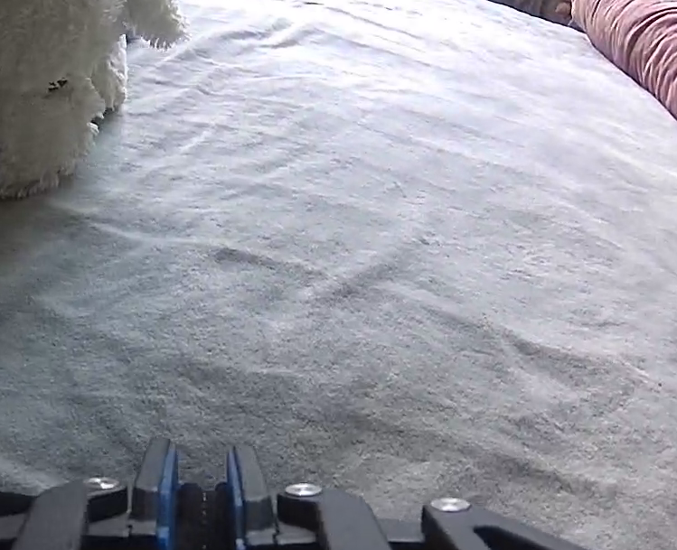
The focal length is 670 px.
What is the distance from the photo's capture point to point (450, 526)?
3.35 inches

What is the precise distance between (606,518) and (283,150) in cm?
23.2

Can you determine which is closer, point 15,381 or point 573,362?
point 15,381

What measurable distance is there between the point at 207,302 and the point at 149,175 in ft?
0.304

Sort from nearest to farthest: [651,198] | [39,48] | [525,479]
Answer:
[525,479] → [39,48] → [651,198]

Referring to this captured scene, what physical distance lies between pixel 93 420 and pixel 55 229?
9.5cm

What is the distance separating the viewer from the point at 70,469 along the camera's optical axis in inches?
5.71

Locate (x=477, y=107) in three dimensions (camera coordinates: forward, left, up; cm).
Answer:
(50.2, -11.0, 12.8)

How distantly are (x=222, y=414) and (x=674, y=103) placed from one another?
748 mm

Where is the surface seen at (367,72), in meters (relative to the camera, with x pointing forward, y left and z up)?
(0.504, -0.026, 0.155)

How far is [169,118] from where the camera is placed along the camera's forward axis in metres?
0.337

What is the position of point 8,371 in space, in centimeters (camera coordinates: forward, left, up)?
(16.5, 8.8, -2.6)

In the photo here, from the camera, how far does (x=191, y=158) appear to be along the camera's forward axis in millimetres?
304

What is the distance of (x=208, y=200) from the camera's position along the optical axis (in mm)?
272

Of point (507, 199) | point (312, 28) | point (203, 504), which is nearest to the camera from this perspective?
point (203, 504)

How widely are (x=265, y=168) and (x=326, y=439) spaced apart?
165 millimetres

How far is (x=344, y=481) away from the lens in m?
0.168

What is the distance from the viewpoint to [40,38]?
209mm

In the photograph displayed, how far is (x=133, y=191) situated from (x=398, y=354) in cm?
12.8

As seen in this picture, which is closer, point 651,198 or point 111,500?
point 111,500

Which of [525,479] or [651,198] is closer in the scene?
[525,479]

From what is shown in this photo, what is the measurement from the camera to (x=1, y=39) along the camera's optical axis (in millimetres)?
201

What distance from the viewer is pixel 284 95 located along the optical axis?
41.1 cm
